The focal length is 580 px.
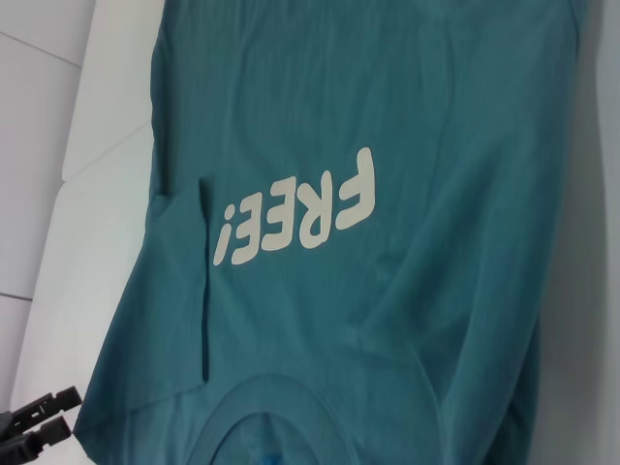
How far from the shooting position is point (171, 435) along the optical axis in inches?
17.48

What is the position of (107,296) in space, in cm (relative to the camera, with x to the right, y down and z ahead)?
(-22.1, 6.6, 62.8)

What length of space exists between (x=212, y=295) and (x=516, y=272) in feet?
0.86

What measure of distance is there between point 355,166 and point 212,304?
165mm

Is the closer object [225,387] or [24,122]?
[225,387]

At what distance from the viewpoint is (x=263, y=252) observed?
415 millimetres

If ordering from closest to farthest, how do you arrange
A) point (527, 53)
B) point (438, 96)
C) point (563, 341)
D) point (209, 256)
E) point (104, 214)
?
point (563, 341) < point (527, 53) < point (438, 96) < point (209, 256) < point (104, 214)

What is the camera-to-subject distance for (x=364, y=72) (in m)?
0.38

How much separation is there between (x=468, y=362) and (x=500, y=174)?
0.281ft

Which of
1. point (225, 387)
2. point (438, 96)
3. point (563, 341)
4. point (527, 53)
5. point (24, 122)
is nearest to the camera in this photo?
point (563, 341)

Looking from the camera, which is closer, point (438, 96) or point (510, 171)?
point (510, 171)

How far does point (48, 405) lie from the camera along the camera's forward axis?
48.3cm

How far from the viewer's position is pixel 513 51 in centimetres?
28.4

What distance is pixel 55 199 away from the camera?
92.4cm

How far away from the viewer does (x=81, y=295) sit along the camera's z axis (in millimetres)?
689

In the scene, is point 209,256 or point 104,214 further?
point 104,214

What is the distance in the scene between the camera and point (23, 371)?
792 millimetres

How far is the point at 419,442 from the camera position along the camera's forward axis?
0.893ft

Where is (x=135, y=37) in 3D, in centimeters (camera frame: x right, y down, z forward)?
(-23.9, -26.3, 78.6)

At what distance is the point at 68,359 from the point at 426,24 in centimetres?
53.9

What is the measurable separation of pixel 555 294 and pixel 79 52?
3.124 ft

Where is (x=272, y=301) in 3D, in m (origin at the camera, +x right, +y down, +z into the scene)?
(-0.028, 0.044, 0.390)

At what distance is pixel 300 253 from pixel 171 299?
16.9 cm
